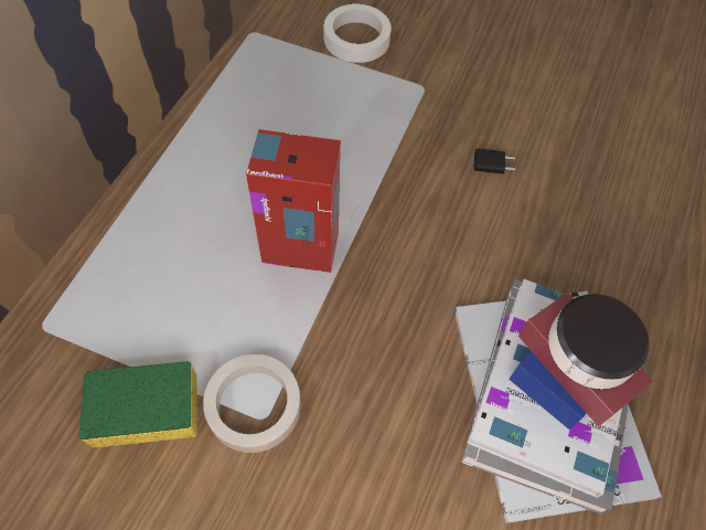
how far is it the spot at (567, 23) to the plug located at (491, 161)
33.9cm
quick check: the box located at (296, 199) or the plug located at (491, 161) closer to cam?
the box
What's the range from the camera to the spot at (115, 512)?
66.3cm
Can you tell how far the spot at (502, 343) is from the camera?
71.2cm
